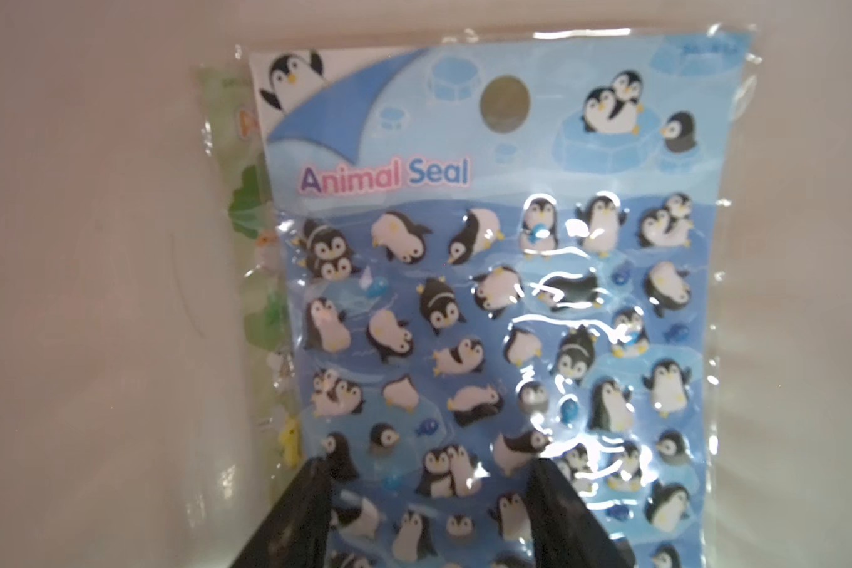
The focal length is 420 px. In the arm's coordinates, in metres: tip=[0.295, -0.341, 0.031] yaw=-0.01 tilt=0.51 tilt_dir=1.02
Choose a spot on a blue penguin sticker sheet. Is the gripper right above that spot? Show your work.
Blue penguin sticker sheet: at (489, 302)
Where the gripper would land: (416, 464)
Gap right in the image ≈ 0.017 m
Gap up in the image ≈ 0.038 m
Image right, in the arm's axes = (cos(yaw), sin(yaw)) = (cos(-0.01), sin(-0.01)) = (1.000, -0.010)
Image up, in the arm's axes = (-sin(yaw), cos(yaw)) = (0.010, 1.000)
Move = gap right × image right + gap up × image up = 0.017 × (1.000, -0.010) + 0.038 × (0.010, 1.000) = (0.017, 0.038) m
Target = tip + move = (0.295, -0.341) + (0.017, 0.038) = (0.312, -0.303) m
Distance to move = √(0.017² + 0.038²) = 0.042 m
Lined up (within 0.02 m)? 0.042 ≥ 0.02, so no
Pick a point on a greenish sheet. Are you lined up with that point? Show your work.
Greenish sheet: at (260, 267)
Where the gripper would land: (416, 464)
Gap right in the image ≈ -0.035 m
Gap up in the image ≈ 0.047 m
Image right, in the arm's axes = (cos(yaw), sin(yaw)) = (cos(-0.01), sin(-0.01)) = (1.000, -0.010)
Image up, in the arm's axes = (-sin(yaw), cos(yaw)) = (0.010, 1.000)
Move = gap right × image right + gap up × image up = -0.035 × (1.000, -0.010) + 0.047 × (0.010, 1.000) = (-0.035, 0.047) m
Target = tip + move = (0.295, -0.341) + (-0.035, 0.047) = (0.260, -0.294) m
Distance to move = √((-0.035)² + 0.047²) = 0.059 m
Lined up (within 0.02 m)? 0.059 ≥ 0.02, so no
